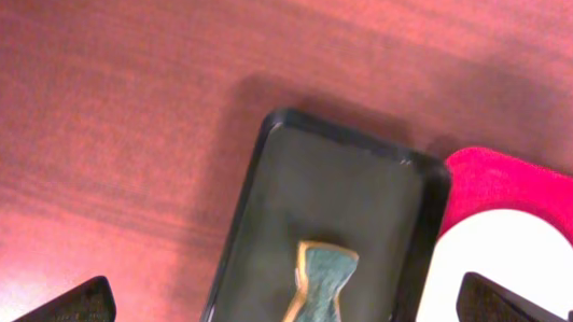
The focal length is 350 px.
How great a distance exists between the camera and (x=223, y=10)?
36.5cm

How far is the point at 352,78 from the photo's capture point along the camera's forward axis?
1.223 feet

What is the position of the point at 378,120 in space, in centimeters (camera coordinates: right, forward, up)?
(9.8, 37.1, 4.3)

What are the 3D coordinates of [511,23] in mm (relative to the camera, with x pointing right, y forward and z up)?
(260, 403, 160)

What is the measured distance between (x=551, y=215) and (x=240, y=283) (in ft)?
1.13

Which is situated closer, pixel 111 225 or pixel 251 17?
pixel 111 225

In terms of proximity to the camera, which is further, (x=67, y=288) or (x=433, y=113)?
(x=433, y=113)

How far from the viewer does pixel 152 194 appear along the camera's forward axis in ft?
1.10

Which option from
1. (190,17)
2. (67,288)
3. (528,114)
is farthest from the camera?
(528,114)

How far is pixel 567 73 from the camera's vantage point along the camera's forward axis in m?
0.40

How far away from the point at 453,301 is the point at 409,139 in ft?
0.57

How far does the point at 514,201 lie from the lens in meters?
0.38

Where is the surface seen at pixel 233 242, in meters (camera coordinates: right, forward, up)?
(-0.051, 0.334, -0.079)

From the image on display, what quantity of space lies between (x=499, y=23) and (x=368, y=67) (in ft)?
0.56

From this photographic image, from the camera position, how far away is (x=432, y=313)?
0.35 metres

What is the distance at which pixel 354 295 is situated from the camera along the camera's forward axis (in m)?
0.34

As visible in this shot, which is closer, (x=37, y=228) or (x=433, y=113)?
(x=37, y=228)

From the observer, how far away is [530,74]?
0.40 metres

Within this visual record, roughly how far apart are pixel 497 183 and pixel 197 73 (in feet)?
1.11

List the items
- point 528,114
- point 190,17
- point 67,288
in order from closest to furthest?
point 67,288 → point 190,17 → point 528,114

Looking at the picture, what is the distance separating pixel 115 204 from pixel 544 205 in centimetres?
44.9

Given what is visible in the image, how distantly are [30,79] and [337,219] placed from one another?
0.33m

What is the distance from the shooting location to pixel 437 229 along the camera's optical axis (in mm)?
326
